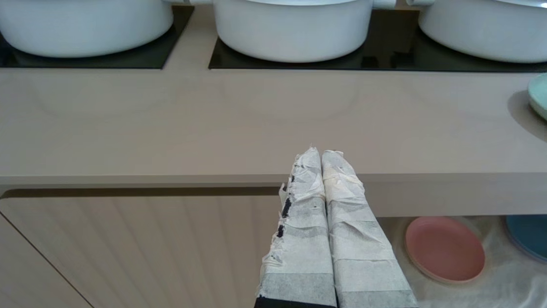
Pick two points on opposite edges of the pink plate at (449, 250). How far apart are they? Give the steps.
Physical span ≈ 19.0 cm
Opposite edges: (407, 250), (483, 250)
Span in pixels = 483 - 407 = 76 px
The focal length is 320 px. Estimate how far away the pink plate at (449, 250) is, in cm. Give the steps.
Depth = focal length · physical span / span in pixels = 320 · 19.0 / 76 = 80.0 cm
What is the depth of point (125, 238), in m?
0.47
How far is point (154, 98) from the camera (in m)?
0.51
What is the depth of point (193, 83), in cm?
54.4
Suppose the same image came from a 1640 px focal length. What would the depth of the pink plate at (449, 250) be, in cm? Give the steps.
Depth = focal length · physical span / span in pixels = 1640 · 19.0 / 76 = 410.0 cm
